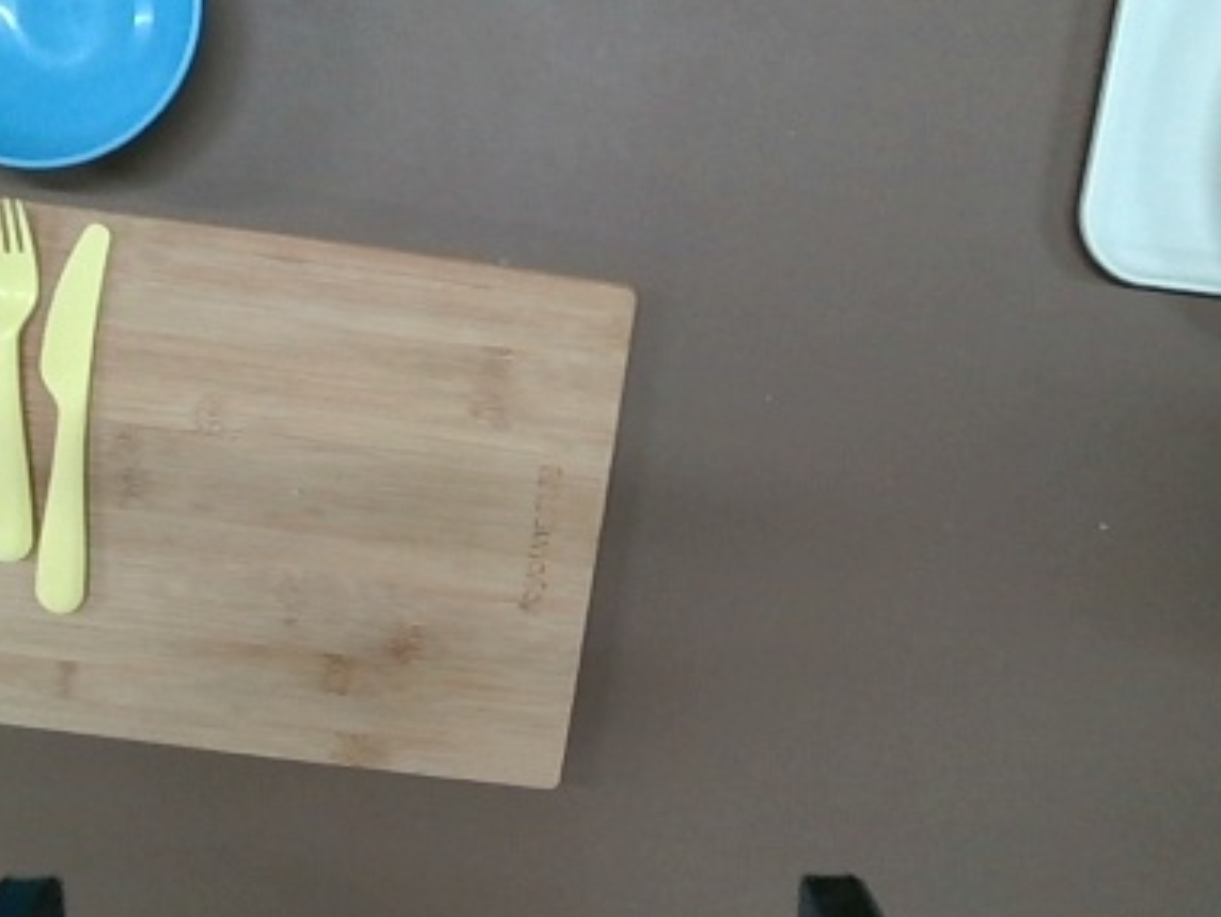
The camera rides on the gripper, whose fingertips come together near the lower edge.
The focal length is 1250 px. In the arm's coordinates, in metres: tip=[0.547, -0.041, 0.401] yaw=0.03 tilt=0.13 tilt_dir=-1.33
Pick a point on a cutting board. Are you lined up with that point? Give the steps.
Cutting board: at (350, 444)
Where the gripper would land: (467, 388)
Gap right in the picture ≈ -0.052 m
Gap up in the picture ≈ -0.023 m
Picture right, in the arm's axes = (cos(yaw), sin(yaw)) = (cos(0.03), sin(0.03)) = (1.000, 0.030)
Picture up, in the arm's axes = (-sin(yaw), cos(yaw)) = (-0.030, 1.000)
Move = gap right · picture right + gap up · picture up = -0.052 · (1.000, 0.030) + (-0.023) · (-0.030, 1.000) = (-0.051, -0.025) m
Target = tip + move = (0.547, -0.041) + (-0.051, -0.025) = (0.496, -0.066) m
Length of the move = √((-0.051)² + (-0.025)²) = 0.057 m
Lined up (within 0.02 m)? 0.057 ≥ 0.02, so no
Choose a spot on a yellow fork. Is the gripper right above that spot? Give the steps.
Yellow fork: at (8, 274)
Where the gripper would land: (467, 388)
Gap right in the picture ≈ -0.194 m
Gap up in the picture ≈ 0.055 m
Picture right, in the arm's axes = (cos(yaw), sin(yaw)) = (cos(0.03), sin(0.03)) = (1.000, 0.030)
Picture up, in the arm's axes = (-sin(yaw), cos(yaw)) = (-0.030, 1.000)
Move = gap right · picture right + gap up · picture up = -0.194 · (1.000, 0.030) + 0.055 · (-0.030, 1.000) = (-0.196, 0.049) m
Target = tip + move = (0.547, -0.041) + (-0.196, 0.049) = (0.351, 0.008) m
Length of the move = √((-0.196)² + 0.049²) = 0.202 m
Lined up (within 0.02 m)? 0.202 ≥ 0.02, so no
